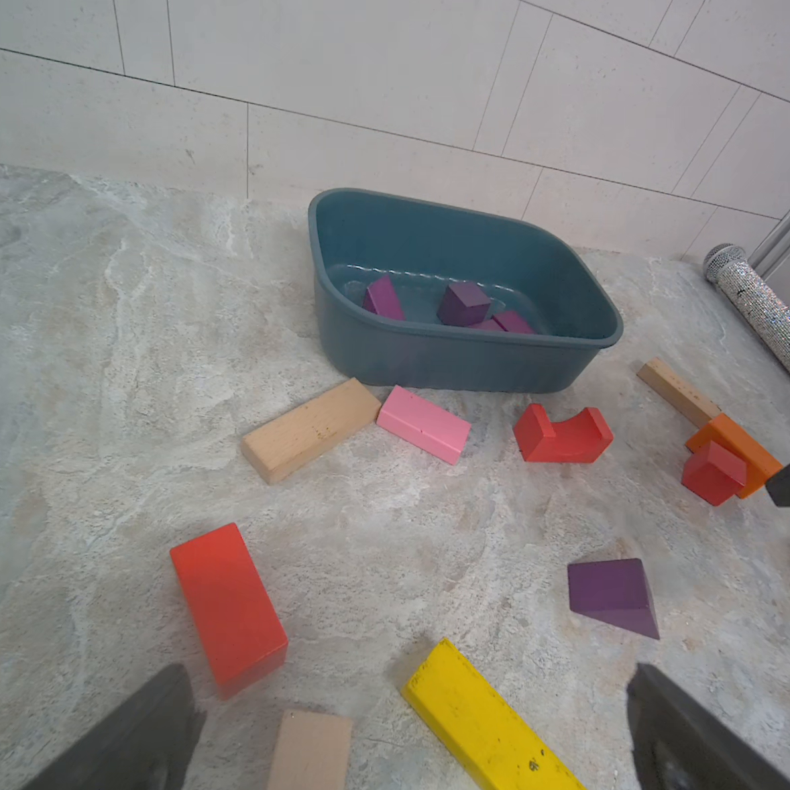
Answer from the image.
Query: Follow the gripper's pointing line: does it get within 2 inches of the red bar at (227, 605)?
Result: No
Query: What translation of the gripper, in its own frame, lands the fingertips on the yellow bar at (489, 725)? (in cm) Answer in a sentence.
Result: In the gripper frame, the offset from the fingertips to the yellow bar at (489, 725) is 3 centimeters right, 12 centimeters down and 6 centimeters forward.
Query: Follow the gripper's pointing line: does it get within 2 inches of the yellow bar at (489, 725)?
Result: No
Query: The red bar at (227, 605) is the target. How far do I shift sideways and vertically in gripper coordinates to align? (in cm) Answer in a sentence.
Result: The sideways and vertical offset from the gripper's axis to the red bar at (227, 605) is 8 centimeters left and 7 centimeters down.
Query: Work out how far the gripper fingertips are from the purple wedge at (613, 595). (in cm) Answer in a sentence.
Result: Distance from the claw tips to the purple wedge at (613, 595) is estimated at 21 centimeters.
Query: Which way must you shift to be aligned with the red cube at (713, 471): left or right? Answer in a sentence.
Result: In the photo, the red cube at (713, 471) is found to the right of the gripper.
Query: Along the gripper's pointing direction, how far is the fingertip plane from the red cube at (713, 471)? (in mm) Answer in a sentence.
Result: Measured along the approach axis, the fingertips are short of the red cube at (713, 471) by 230 millimeters.
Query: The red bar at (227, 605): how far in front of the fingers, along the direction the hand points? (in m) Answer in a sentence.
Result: The red bar at (227, 605) lies ahead of the gripper tips, along the gripper axis, by 0.08 meters.
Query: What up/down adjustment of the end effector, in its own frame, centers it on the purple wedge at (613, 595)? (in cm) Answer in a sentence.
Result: The TCP, moving up or down in the gripper frame to center on the purple wedge at (613, 595), needs to go 13 centimeters down.
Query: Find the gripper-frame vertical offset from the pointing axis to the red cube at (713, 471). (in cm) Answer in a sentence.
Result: The gripper's vertical error to the red cube at (713, 471), expressed in its own frame, is 11 centimeters down.
